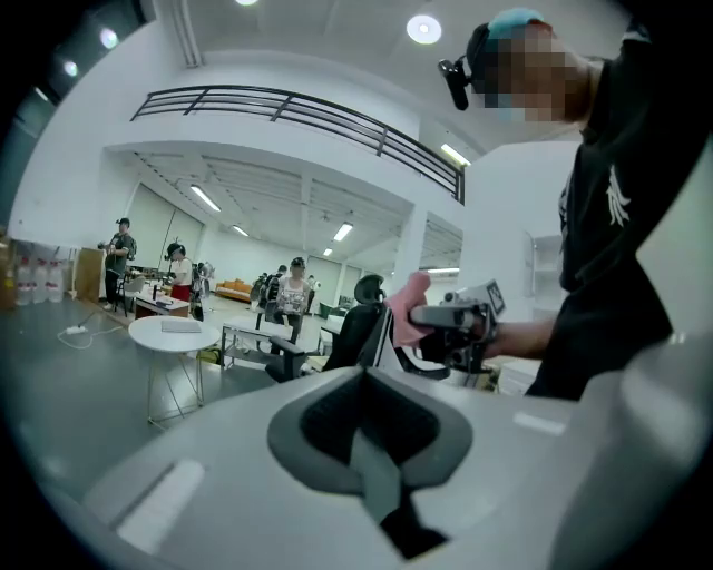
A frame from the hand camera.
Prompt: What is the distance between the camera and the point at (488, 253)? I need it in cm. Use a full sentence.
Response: Along the camera's viewing axis, the point at (488, 253) is 194.3 centimeters out.

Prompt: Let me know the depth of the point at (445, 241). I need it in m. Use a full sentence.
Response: The camera is separated from the point at (445, 241) by 3.580 meters.

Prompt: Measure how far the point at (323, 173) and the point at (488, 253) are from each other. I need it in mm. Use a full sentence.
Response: From the point at (323, 173) to the point at (488, 253) it is 2366 millimeters.

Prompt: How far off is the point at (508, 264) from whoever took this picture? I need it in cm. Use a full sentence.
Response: From where the picture was taken, the point at (508, 264) is about 165.3 centimeters away.

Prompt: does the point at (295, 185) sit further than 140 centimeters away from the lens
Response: yes

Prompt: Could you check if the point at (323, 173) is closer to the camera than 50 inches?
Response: no

